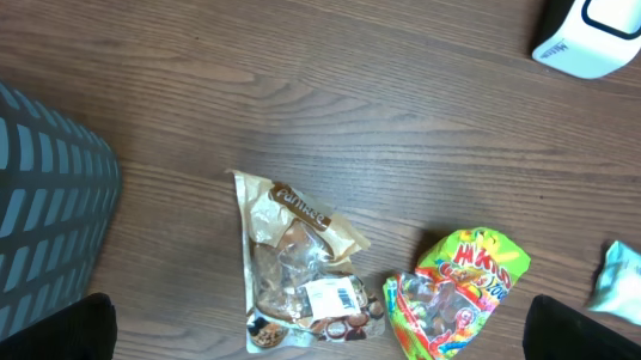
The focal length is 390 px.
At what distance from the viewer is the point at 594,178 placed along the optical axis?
468 mm

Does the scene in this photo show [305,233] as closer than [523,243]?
Yes

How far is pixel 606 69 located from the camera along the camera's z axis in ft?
1.42

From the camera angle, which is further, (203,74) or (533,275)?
(533,275)

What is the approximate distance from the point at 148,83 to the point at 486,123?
1.251ft

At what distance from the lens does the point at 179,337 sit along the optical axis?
1.357 ft

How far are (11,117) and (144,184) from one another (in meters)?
0.22

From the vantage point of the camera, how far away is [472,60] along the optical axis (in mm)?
453

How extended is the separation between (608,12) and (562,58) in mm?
57

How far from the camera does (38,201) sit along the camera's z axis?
23.2 centimetres

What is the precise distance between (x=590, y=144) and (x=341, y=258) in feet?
1.09

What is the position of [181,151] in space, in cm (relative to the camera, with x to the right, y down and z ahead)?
(-15.0, -3.1, 41.6)

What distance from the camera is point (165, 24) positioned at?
16.35 inches

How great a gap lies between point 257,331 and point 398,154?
0.811ft

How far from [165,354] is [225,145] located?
234mm

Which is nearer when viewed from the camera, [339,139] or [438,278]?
[438,278]

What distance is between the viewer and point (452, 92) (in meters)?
0.45

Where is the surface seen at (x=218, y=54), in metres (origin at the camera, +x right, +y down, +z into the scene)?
(-0.112, -0.137, 0.421)

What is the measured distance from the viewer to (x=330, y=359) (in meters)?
0.43

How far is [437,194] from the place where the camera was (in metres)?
0.45

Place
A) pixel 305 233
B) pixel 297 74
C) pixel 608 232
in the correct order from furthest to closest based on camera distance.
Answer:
pixel 608 232 > pixel 297 74 > pixel 305 233

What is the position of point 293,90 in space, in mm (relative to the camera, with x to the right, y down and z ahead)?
(-30, -99, 430)

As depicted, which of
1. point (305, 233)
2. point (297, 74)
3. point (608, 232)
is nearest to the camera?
point (305, 233)
